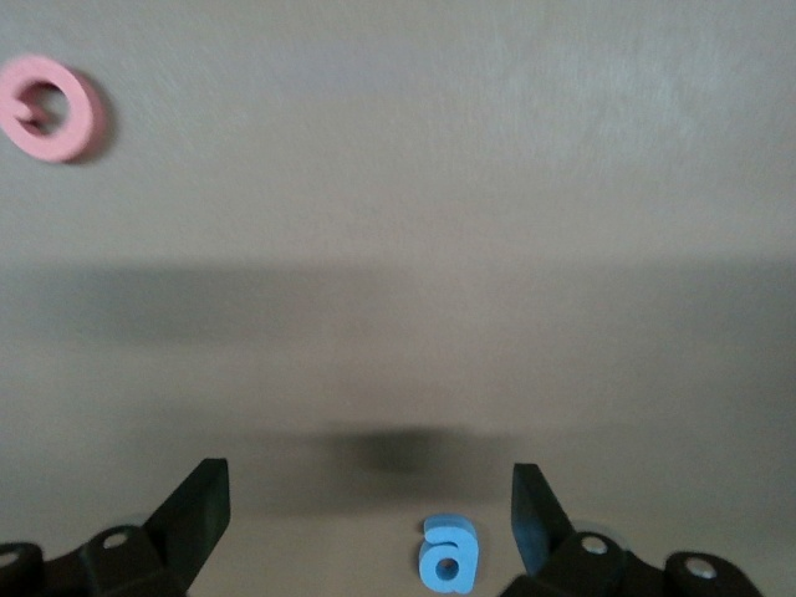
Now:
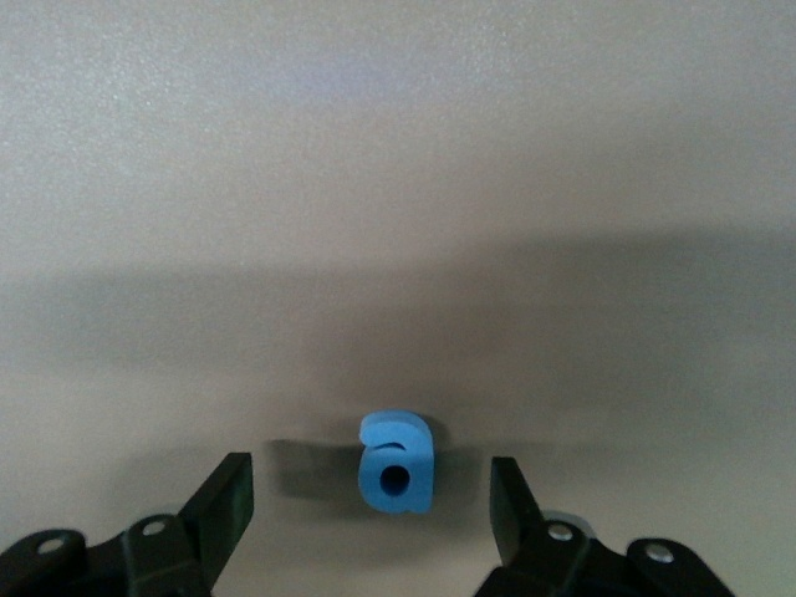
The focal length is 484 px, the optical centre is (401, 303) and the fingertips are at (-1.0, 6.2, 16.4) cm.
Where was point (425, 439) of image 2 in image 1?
[474, 540]
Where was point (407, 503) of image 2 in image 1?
[455, 585]
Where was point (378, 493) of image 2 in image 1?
[433, 577]
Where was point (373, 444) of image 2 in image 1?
[433, 542]
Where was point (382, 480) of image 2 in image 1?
[437, 568]
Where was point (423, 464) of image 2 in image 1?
[470, 558]
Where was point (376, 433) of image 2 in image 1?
[435, 533]
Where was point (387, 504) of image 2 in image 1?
[439, 586]
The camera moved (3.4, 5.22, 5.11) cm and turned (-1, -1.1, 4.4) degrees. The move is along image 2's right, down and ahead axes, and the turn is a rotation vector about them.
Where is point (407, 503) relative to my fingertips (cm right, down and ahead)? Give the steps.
Match in image 1: (455, 585)
Lens distortion: small
Corrected for the turn = (455, 585) rotated by (1, 1.1, -4.4) degrees = (485, 569)
Shift in x = 485 - 407 = 78 px
Pixels from centre = 485 - 401 = 84 px
Depth = (focal length · move right - pixels from centre · move ahead) / shift = (484 · 3.4 - 84 · 5.11) / 78 = (1645.6 - 429.24) / 78 = 1216.36 / 78 = 15.6 cm
Right of the camera = (x - centre x) · depth / focal length = (407 - 401) · 15.6 / 484 = 0.2 cm
Down from the camera = (y - centre y) · depth / focal length = (503 - 303) · 15.6 / 484 = 6.4 cm
Offset = (right, down, depth) - fingertips = (0.2, 6.4, 15.6) - (-1.0, 6.2, 16.4) = (1.2, 0.2, -0.8) cm
Between the fingers? yes
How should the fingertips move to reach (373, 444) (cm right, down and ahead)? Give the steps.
Match in image 1: (433, 542)
Lens distortion: small
Corrected for the turn = (433, 542) rotated by (1, 1.1, -4.4) degrees = (460, 529)
Shift in x = 460 - 373 = 87 px
Pixels from centre = 460 - 401 = 59 px
Depth = (focal length · move right - pixels from centre · move ahead) / shift = (484 · 3.4 - 59 · 5.11) / 87 = (1645.6 - 301.49) / 87 = 1344.11 / 87 = 15.4 cm
Right of the camera = (x - centre x) · depth / focal length = (373 - 401) · 15.4 / 484 = -0.9 cm
Down from the camera = (y - centre y) · depth / focal length = (444 - 303) · 15.4 / 484 = 4.5 cm
Offset = (right, down, depth) - fingertips = (-0.9, 4.5, 15.4) - (-1.0, 6.2, 16.4) = (0.1, -1.7, -1.0) cm
Between the fingers? maybe
